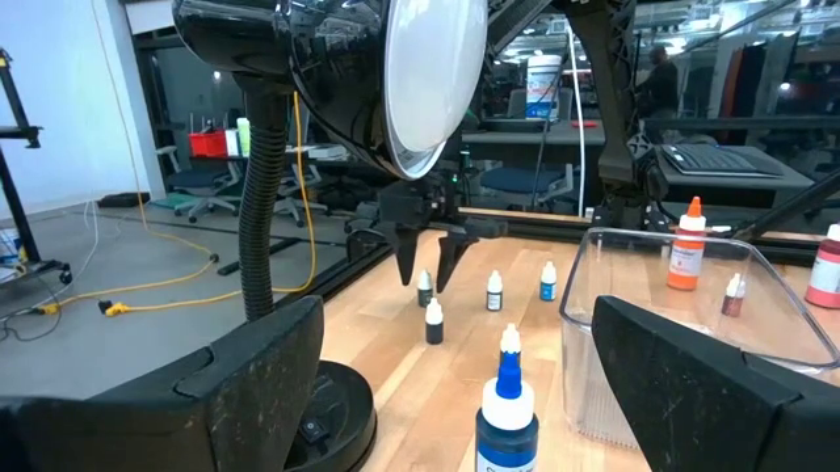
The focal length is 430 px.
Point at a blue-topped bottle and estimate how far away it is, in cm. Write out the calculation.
Location: (505, 418)
Endpoints: (484, 398), (534, 400)
Apparent span = sqrt((534 - 484)^2 + (400 - 398)^2) = 50 px
Actual span ≈ 2.6 cm
Distance from the camera = focal length * actual span / apparent span = 430 * 2.6 / 50 = 22.4 cm
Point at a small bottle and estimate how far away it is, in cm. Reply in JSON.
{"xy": [687, 251], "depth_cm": 44.4}
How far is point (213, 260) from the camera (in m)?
2.146
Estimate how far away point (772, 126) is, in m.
2.521
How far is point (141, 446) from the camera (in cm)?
4.7
